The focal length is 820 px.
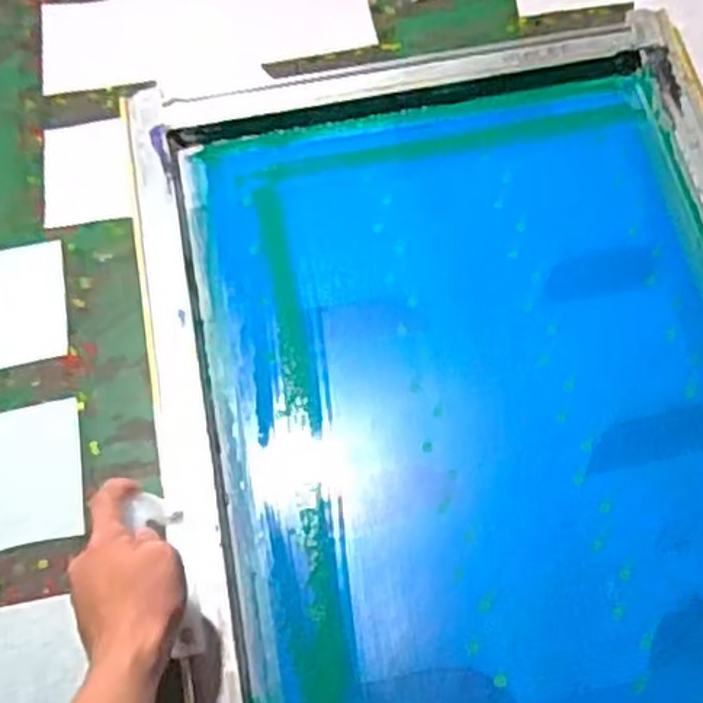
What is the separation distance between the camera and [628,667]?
55.6 cm

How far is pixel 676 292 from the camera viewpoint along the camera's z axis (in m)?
0.716

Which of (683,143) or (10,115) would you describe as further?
(10,115)

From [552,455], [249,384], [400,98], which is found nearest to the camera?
[552,455]

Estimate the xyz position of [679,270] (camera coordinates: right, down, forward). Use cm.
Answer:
(29.5, -7.4, 72.7)

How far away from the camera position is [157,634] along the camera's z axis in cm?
53.3

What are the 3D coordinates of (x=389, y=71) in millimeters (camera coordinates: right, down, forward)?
(47, -276, 913)

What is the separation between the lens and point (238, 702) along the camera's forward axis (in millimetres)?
573

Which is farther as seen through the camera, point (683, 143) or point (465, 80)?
point (465, 80)

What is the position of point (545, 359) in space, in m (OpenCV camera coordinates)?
(0.167, 0.007, 0.703)

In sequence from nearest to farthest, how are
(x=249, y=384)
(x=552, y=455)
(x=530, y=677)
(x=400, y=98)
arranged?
(x=530, y=677) → (x=552, y=455) → (x=249, y=384) → (x=400, y=98)

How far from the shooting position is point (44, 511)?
0.711 meters

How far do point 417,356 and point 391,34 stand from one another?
391 mm

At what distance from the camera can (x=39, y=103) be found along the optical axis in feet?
3.147

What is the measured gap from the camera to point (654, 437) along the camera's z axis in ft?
2.129

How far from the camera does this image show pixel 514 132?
85.3 cm

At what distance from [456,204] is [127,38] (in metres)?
0.407

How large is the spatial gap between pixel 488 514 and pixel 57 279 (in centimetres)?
45.0

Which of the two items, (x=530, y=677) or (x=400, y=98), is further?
(x=400, y=98)

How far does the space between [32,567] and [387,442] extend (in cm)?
28.9

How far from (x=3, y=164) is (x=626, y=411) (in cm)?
64.4

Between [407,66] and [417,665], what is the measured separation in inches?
24.09

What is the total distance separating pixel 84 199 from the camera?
880mm
